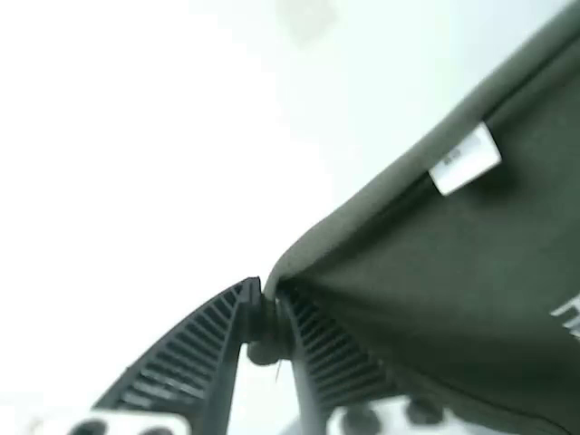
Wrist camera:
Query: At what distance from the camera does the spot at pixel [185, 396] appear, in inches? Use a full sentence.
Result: The spot at pixel [185, 396] appears at a camera distance of 3.4 in.
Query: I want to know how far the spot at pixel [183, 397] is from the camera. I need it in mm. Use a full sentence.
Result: The camera is separated from the spot at pixel [183, 397] by 86 mm.
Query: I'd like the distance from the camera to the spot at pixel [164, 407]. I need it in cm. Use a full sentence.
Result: Seen from the camera, the spot at pixel [164, 407] lies at a depth of 8.2 cm.
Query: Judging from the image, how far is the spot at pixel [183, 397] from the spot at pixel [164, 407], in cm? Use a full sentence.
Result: distance from the spot at pixel [183, 397] to the spot at pixel [164, 407] is roughly 0.4 cm
